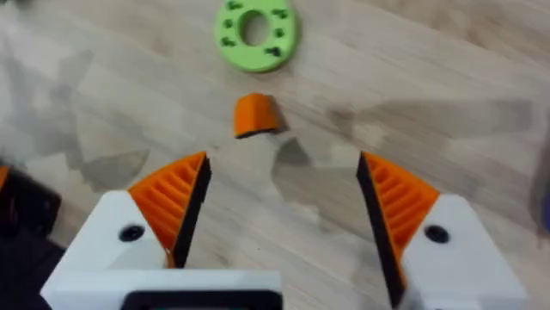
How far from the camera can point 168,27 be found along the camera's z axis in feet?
1.271

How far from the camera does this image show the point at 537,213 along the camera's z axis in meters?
0.305

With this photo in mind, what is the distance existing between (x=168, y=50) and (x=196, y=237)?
0.235m

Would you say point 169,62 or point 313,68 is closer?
point 313,68

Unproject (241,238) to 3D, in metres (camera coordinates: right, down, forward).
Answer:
(-0.046, 0.107, 0.381)

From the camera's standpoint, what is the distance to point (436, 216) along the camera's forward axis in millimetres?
150

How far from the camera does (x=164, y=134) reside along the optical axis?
0.397m

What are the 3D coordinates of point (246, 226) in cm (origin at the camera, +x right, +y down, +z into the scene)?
(-3.9, 9.1, 37.9)

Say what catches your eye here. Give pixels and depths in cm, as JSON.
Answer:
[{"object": "wedge", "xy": [254, 114], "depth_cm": 29.8}]

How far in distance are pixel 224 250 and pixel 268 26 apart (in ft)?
0.884

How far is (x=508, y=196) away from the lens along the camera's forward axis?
1.019ft

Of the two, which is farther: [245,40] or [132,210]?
[245,40]

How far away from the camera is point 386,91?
0.333 metres

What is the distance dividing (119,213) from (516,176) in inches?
13.69

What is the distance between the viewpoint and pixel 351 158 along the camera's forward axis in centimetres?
34.4

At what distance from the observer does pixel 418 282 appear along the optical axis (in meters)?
0.119

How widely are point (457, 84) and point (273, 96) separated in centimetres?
19.1

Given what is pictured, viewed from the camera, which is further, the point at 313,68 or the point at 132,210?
the point at 313,68
